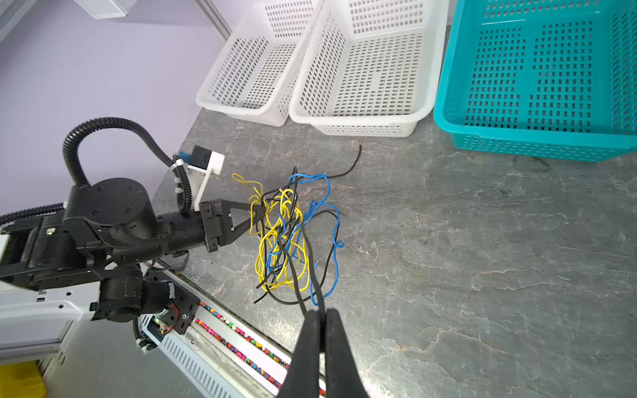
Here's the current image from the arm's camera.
[request] Find the distance between the spot at (287, 259) and the camera.
A) 25.6 cm
B) 46.2 cm
[reply] B
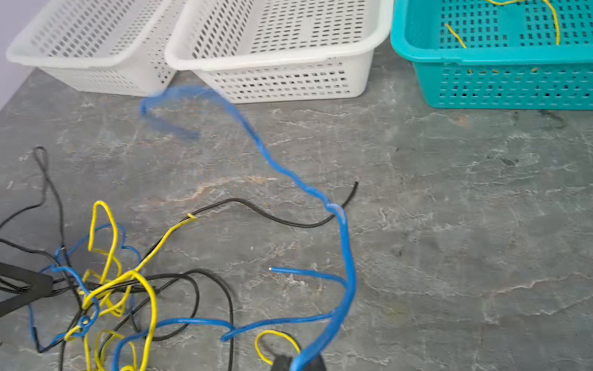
[request] Find the distance between the spot at (14, 302) and the camera.
A) 52.5 cm
B) 85.9 cm
C) 32.1 cm
D) 19.6 cm
[reply] C
